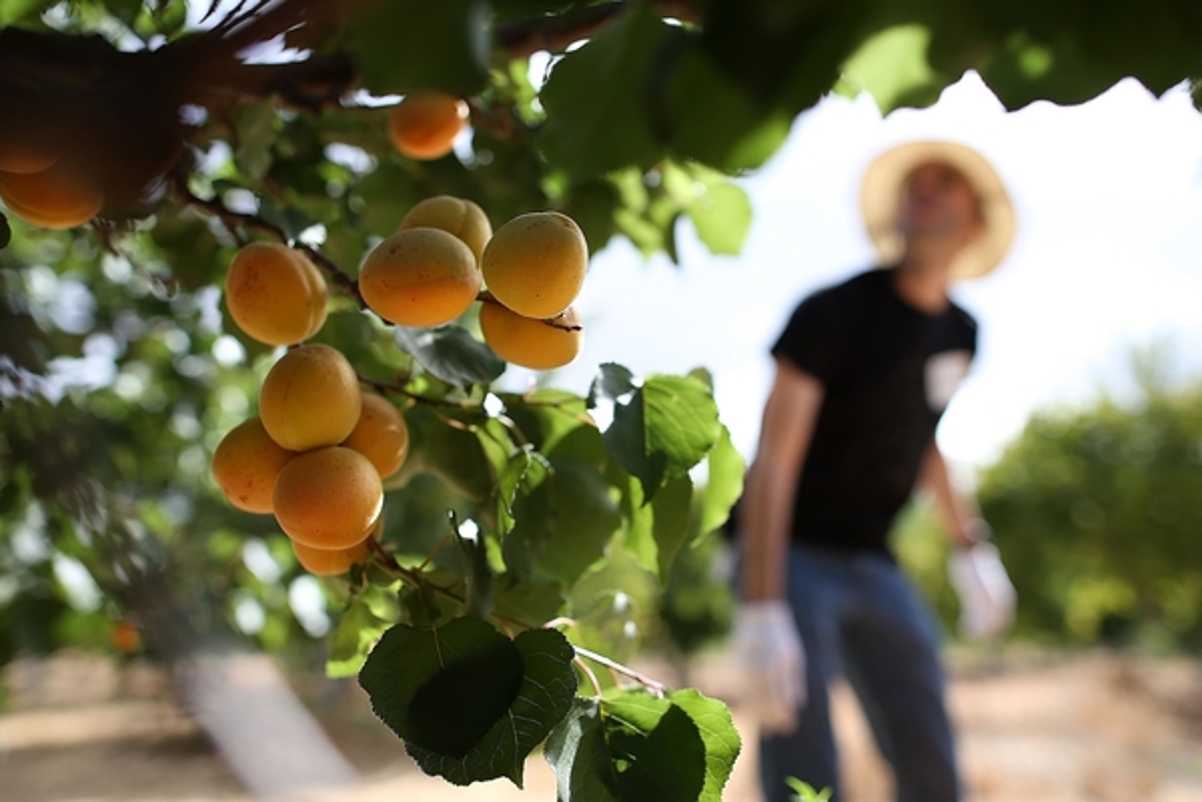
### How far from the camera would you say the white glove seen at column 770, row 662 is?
2.52 m

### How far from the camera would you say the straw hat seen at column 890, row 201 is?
3.42 m

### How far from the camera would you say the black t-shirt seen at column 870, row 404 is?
2.80 m

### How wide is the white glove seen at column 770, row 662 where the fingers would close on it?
0.11 m

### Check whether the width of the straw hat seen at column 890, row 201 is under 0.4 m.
yes

